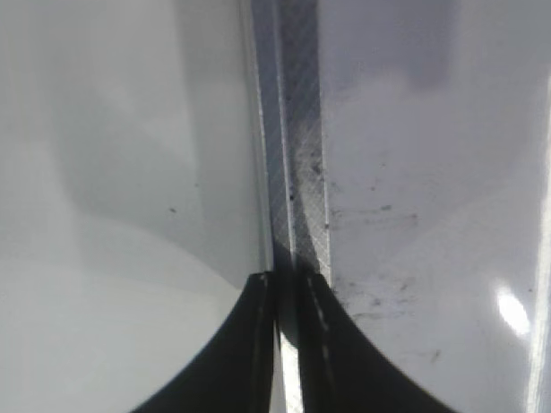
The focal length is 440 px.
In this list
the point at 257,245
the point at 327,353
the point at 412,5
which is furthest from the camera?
the point at 257,245

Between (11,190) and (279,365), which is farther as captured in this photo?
(279,365)

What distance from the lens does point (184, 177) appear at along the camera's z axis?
0.372 feet

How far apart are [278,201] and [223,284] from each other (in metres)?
0.03

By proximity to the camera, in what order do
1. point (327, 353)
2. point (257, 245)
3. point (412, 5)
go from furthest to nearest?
point (257, 245) > point (412, 5) > point (327, 353)

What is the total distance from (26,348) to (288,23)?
0.11m

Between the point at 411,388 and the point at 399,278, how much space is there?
5.8cm

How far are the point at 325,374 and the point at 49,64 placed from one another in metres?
0.09

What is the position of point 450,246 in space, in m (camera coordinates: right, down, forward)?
(0.049, 0.011, 0.125)

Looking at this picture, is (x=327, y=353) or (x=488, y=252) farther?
(x=488, y=252)

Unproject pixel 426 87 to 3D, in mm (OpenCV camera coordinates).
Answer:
(37, -30, 109)

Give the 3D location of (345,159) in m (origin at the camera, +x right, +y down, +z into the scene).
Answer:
(0.018, -0.012, 0.111)

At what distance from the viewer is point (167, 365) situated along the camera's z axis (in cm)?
13.1

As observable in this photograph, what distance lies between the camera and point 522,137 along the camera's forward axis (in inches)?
4.63

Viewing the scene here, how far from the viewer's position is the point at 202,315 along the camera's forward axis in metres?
0.13

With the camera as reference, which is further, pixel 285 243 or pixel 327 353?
pixel 285 243

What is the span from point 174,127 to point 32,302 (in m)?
0.06

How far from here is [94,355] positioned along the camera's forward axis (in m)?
0.12

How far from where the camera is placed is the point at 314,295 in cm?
10.3

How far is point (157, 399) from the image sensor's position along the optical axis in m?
0.07

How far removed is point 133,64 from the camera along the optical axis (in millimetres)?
102

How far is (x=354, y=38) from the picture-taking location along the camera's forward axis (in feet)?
0.34

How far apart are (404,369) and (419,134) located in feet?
0.24
